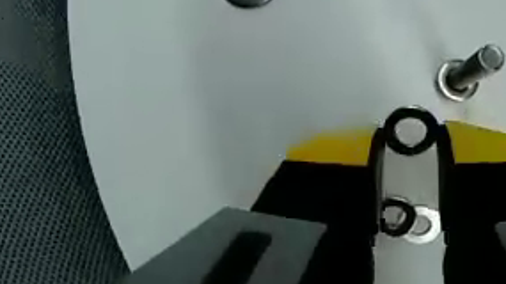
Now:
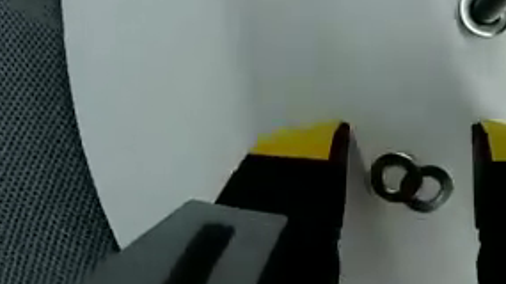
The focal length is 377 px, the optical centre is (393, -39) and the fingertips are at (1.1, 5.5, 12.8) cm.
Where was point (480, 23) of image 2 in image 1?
[453, 89]
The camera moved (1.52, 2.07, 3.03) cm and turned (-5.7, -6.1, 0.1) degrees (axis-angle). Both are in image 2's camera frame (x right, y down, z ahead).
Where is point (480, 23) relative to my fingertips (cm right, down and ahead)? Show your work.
Match in image 1: (453, 89)
Lens distortion: too large to triangulate
Estimated depth: about 13.4 cm
Right of the camera = (x - centre x) * depth / focal length = (480 - 393) * 13.4 / 377 = 3.1 cm
Down from the camera = (y - centre y) * depth / focal length = (23 - (-39)) * 13.4 / 377 = 2.2 cm
From the fingertips = (right, down, depth) - fingertips = (3.1, 2.2, 13.4) - (1.1, 5.5, 12.8) = (2.0, -3.3, 0.6) cm
Between the fingers? no
